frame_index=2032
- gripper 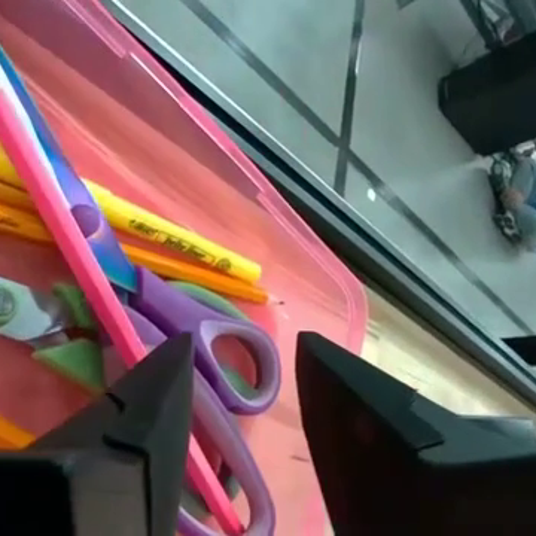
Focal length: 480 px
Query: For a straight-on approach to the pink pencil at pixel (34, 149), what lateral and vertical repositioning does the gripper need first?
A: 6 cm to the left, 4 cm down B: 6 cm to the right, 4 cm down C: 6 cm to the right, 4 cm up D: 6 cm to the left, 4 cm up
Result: D
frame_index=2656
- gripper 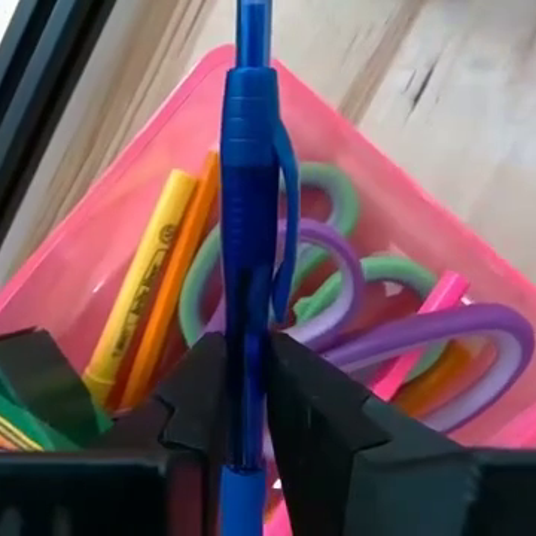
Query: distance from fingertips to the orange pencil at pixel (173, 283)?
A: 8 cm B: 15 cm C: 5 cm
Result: C
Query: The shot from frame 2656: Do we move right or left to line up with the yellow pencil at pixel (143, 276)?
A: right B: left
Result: B
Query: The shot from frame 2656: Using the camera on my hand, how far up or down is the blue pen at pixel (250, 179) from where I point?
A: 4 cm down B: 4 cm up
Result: B
